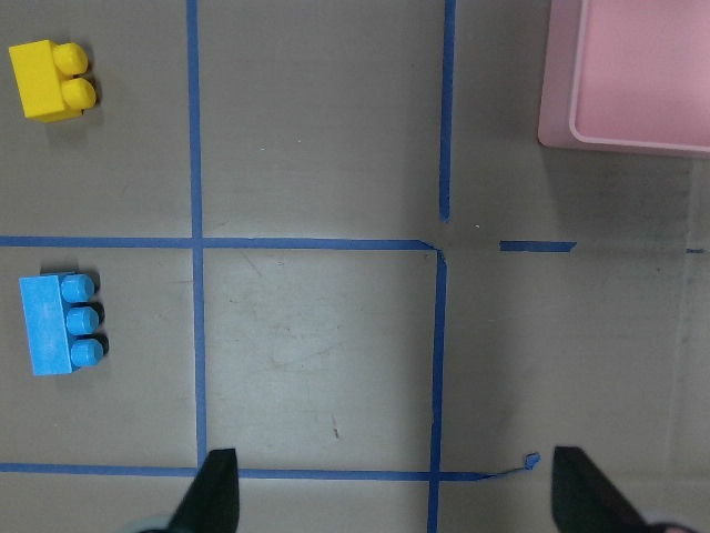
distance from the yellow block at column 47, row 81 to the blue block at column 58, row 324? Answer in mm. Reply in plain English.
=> I'd say 221 mm.
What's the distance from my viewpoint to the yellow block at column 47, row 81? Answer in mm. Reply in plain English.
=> 457 mm from the camera.
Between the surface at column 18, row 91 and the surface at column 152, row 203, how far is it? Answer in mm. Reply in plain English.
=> Roughly 164 mm in a straight line.
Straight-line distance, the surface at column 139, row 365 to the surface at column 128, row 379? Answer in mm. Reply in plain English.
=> Somewhere around 19 mm.
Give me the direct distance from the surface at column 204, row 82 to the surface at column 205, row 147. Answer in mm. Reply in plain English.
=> They're about 60 mm apart.
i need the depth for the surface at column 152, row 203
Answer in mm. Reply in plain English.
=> 501 mm.
